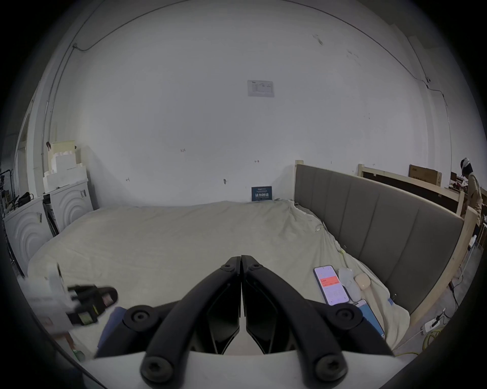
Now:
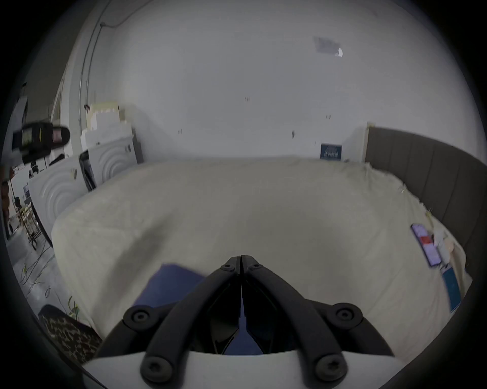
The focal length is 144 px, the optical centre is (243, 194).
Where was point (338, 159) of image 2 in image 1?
[269, 199]
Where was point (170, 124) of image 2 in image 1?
[119, 172]
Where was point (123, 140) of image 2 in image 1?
[79, 185]
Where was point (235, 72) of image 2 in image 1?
[173, 125]
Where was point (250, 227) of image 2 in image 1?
[168, 280]
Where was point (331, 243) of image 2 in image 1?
hidden
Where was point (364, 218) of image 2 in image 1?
hidden
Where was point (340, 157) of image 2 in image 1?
[271, 197]
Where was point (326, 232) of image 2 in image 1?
hidden
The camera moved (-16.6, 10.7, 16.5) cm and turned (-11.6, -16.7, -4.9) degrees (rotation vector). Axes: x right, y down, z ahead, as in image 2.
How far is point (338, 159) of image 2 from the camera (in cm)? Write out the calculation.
In image 1: (269, 199)
Lens distortion: too large to triangulate
Depth by eye ≈ 96.3 cm
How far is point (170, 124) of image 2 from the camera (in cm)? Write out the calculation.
In image 1: (119, 172)
Lens distortion: too large to triangulate
Depth by eye ≈ 115.6 cm
